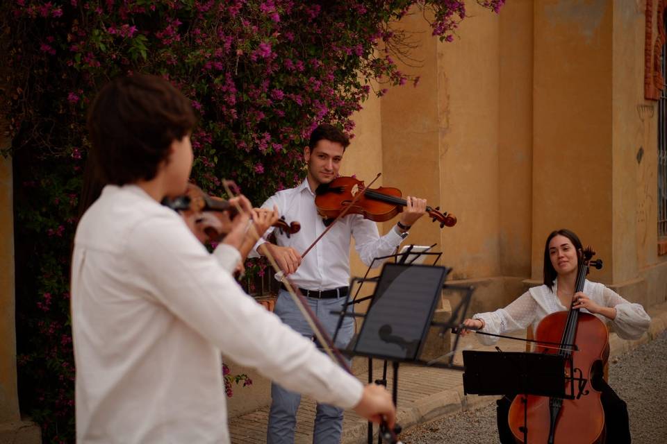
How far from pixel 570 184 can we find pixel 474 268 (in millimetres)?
1485

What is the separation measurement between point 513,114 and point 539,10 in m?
1.24

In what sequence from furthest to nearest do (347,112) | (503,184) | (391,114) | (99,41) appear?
(503,184) → (391,114) → (347,112) → (99,41)

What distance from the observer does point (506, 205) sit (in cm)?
926

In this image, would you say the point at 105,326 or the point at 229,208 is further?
the point at 229,208

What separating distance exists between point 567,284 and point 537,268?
4.39 metres

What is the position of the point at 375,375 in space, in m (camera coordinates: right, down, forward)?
(0.35, 1.30, 6.35)

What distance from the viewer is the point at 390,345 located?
240 cm

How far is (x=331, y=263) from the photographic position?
13.7 feet

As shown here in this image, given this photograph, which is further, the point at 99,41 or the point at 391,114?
the point at 391,114

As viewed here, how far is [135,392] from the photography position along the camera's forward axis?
179 cm

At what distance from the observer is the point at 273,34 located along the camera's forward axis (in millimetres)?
4035

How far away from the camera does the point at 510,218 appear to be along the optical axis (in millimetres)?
9258

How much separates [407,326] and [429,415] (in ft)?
11.5

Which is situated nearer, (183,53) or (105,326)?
(105,326)

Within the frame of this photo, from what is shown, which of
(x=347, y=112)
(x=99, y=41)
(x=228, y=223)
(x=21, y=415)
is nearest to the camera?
(x=228, y=223)

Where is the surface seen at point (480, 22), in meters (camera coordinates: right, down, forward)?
(1.71, -2.33, 8.78)

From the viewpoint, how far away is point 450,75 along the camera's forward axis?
27.2ft

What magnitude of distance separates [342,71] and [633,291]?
557 cm

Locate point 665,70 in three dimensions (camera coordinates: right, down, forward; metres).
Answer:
(4.80, -2.19, 10.86)

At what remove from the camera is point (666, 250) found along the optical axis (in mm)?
10539

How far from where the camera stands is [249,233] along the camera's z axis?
232 cm

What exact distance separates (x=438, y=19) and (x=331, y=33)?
2.99ft
